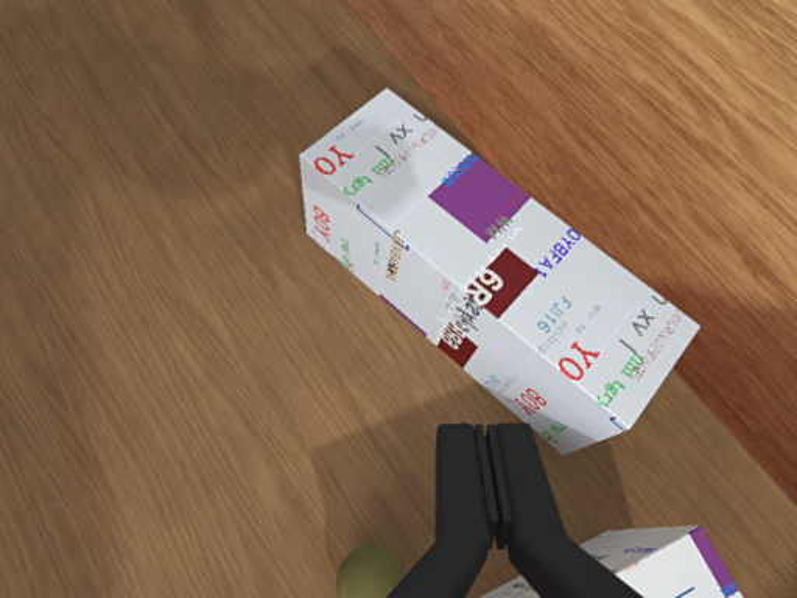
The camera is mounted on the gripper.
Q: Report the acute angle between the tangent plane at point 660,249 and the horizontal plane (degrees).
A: 90
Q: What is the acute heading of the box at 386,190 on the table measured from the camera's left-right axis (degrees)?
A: 42
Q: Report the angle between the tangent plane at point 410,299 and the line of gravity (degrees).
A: 0
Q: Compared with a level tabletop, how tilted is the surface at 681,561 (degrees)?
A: 0
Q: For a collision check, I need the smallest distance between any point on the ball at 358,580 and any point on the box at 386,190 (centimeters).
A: 12
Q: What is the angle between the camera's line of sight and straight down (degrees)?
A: 25
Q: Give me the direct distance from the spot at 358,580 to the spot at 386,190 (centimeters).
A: 22
